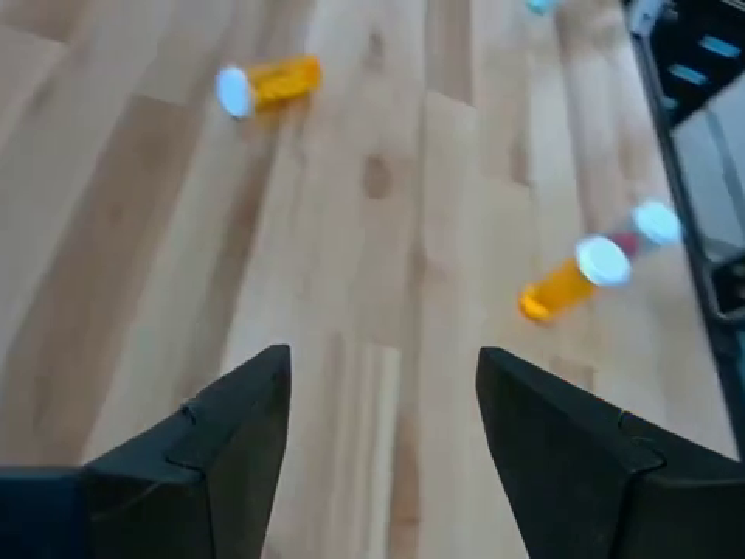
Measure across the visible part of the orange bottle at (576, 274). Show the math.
Actual span ≈ 6.5 cm
Endpoints: (520, 303), (622, 252)
Span in pixels = sqrt((622 - 520)^2 + (303 - 252)^2) = 114 px
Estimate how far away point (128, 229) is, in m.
0.252
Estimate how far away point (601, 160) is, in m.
0.403
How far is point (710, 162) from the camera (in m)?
2.159
